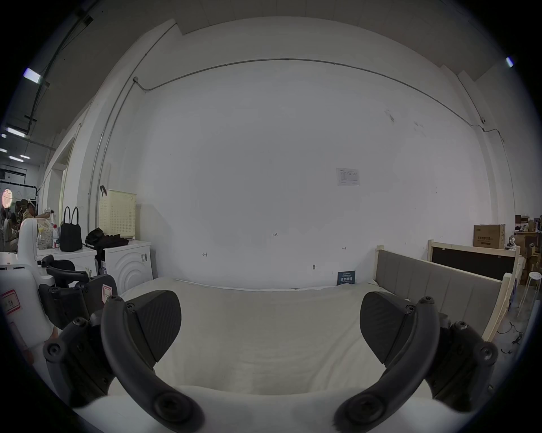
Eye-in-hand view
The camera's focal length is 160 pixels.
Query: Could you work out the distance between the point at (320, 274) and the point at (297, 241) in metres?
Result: 0.36 m
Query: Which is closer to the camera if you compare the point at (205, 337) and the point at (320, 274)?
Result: the point at (205, 337)
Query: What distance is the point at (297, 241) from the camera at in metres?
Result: 1.34 m
